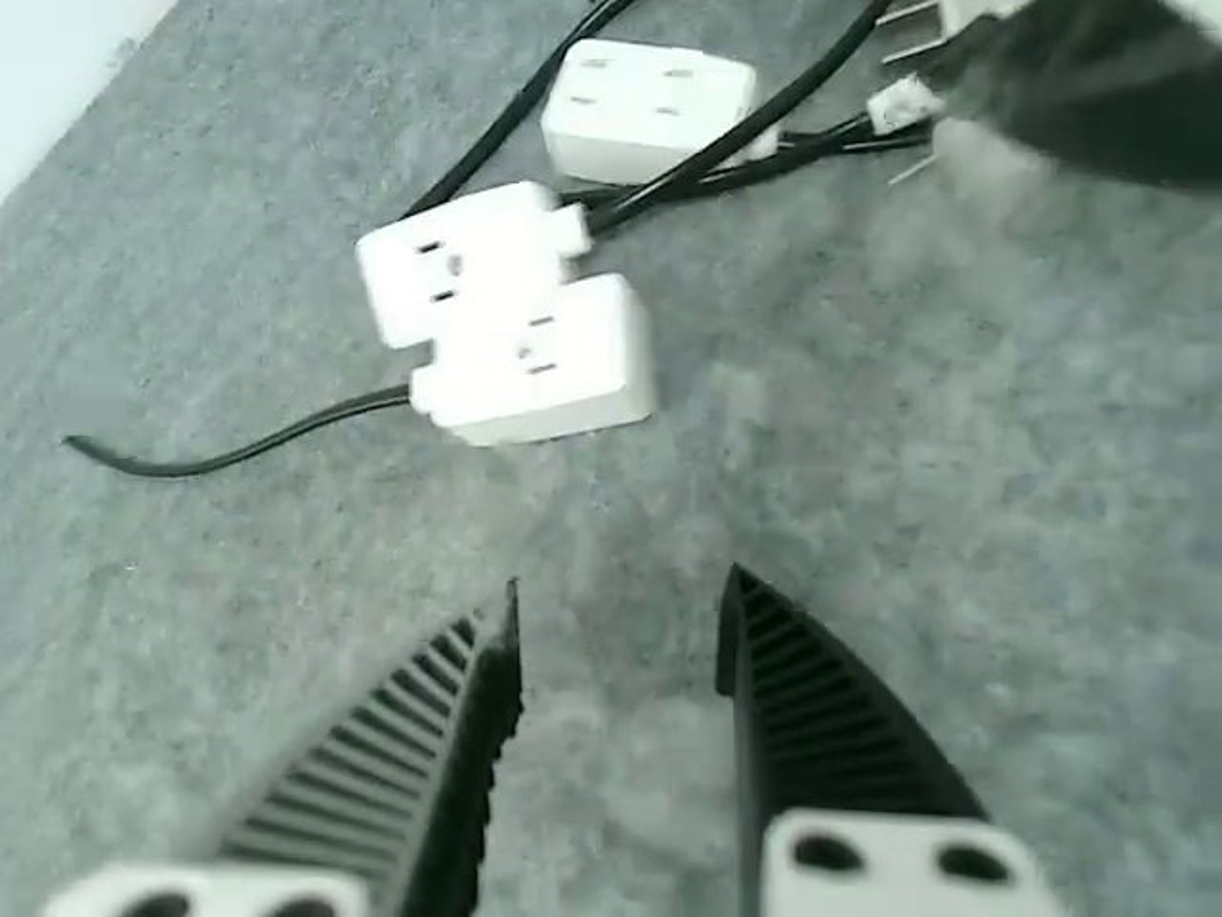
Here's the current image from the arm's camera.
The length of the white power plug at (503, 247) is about 0.058 m.
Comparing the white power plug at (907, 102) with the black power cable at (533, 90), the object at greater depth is the black power cable.
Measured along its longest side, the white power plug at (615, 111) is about 0.047 m.
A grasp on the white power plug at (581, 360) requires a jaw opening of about 0.030 m.
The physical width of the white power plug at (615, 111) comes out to 0.033 m.
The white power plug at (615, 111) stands 0.025 m high.
